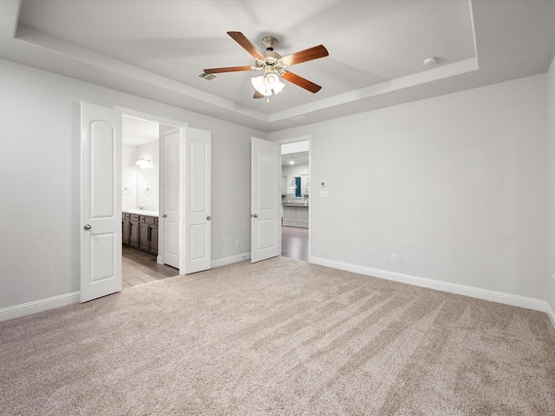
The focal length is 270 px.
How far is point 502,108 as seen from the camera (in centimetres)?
308

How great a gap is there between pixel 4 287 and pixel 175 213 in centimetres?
235

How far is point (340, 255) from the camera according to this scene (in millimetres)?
4641

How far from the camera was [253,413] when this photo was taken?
60.8 inches

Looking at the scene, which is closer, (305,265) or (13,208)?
(13,208)

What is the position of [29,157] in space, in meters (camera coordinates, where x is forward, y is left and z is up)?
(2.93, 2.64, 0.54)

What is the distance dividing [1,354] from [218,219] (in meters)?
3.07

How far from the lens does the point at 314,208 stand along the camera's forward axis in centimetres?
503

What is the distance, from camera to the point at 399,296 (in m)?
3.31

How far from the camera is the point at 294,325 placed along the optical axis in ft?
8.47

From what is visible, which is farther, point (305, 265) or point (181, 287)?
point (305, 265)

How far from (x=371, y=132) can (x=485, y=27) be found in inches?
84.2

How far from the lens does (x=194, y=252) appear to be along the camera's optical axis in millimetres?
4398

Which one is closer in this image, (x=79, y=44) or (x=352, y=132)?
(x=79, y=44)

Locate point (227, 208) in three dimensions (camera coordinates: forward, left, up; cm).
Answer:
(502, 92, -2)

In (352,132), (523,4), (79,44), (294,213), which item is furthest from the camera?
(294,213)

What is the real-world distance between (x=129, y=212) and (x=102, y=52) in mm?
4209

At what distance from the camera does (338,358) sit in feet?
6.76

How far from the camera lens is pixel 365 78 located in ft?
11.1

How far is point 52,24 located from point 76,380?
2.93 m

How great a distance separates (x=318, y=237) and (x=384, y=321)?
2.42m

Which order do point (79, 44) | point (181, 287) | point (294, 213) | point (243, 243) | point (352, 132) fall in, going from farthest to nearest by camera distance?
point (294, 213)
point (243, 243)
point (352, 132)
point (181, 287)
point (79, 44)

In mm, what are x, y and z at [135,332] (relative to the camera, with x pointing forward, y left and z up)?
(2488, 1303, -1146)
